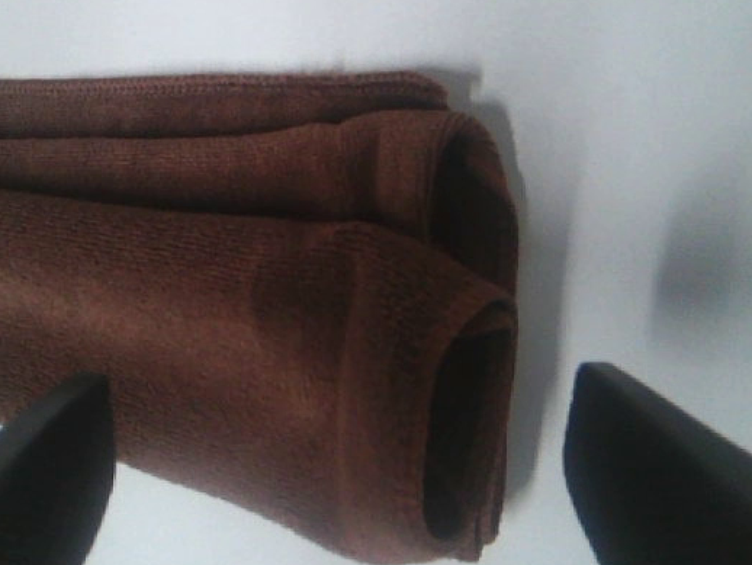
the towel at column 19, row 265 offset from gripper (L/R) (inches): left 2.8
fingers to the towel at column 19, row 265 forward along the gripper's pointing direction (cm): 5.6
